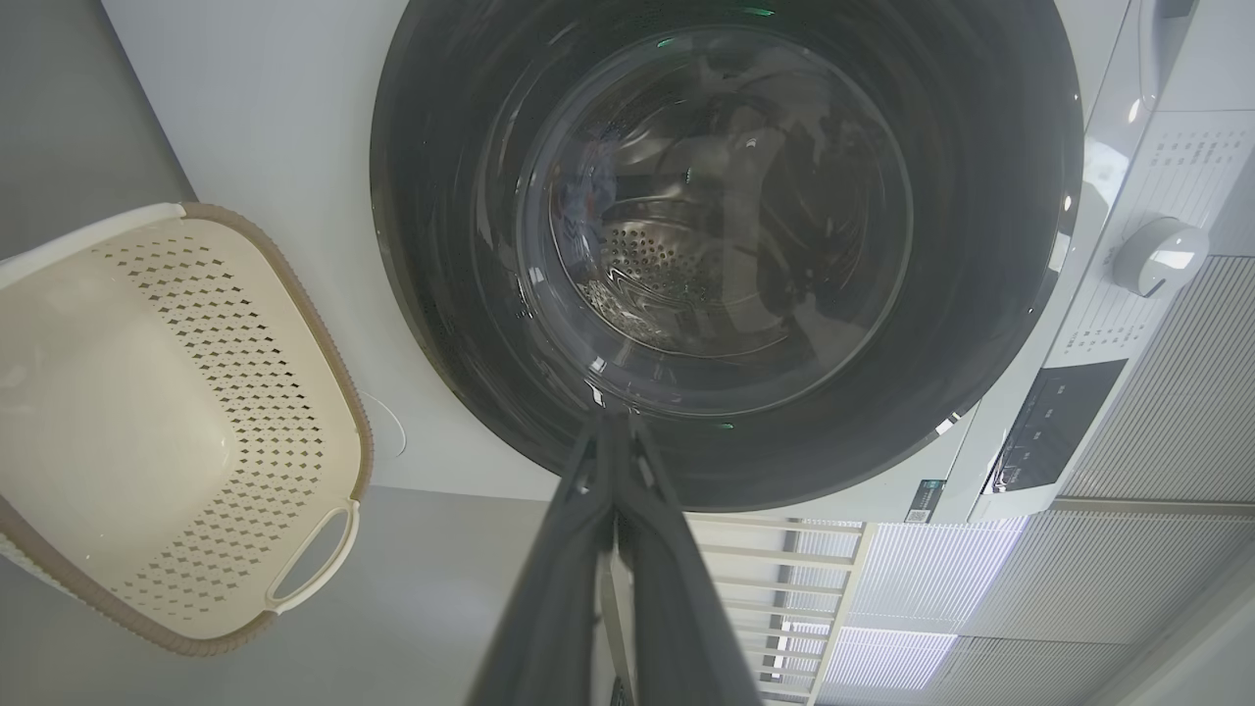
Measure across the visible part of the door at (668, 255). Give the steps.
Real size ≈ 41.9 cm
Edge pixels: (383, 255), (1048, 255)
Apparent size = 1048 - 383 = 665 px
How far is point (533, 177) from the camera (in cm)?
33.7
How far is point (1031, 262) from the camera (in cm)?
26.8
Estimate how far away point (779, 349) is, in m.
0.38
